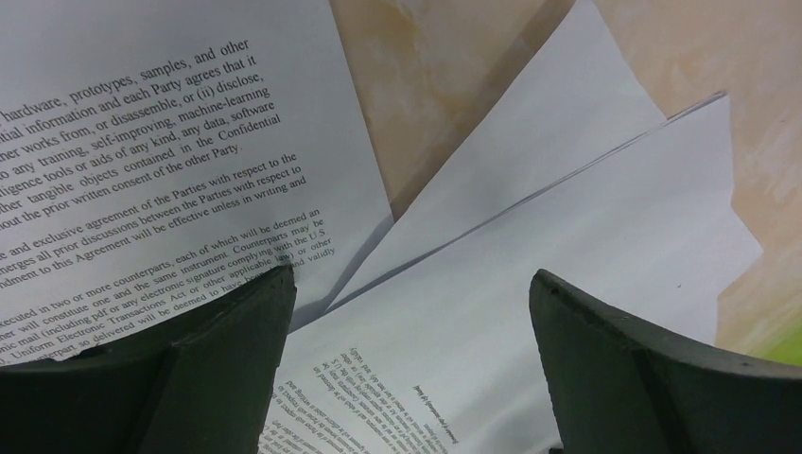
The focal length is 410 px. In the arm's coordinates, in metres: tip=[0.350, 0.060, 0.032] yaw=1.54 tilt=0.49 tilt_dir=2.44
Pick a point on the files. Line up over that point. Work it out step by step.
Files: at (454, 340)
Where the gripper would land: (396, 259)
Offset right in the image ≈ 0.029 m
Offset up in the image ≈ -0.053 m
Image right, in the arm's axes = (cos(yaw), sin(yaw)) = (cos(1.54), sin(1.54)) = (0.031, 1.000)
Image up, in the arm's axes = (-sin(yaw), cos(yaw)) = (-1.000, 0.031)
Move = offset right × image right + offset up × image up = 0.029 × (0.031, 1.000) + (-0.053) × (-1.000, 0.031) = (0.054, 0.027) m
Goal = tip + move = (0.350, 0.060) + (0.054, 0.027) = (0.404, 0.087) m
Distance to move = √(0.054² + 0.027²) = 0.060 m
Lined up before the move (within 0.02 m)? 0.060 ≥ 0.02, so no
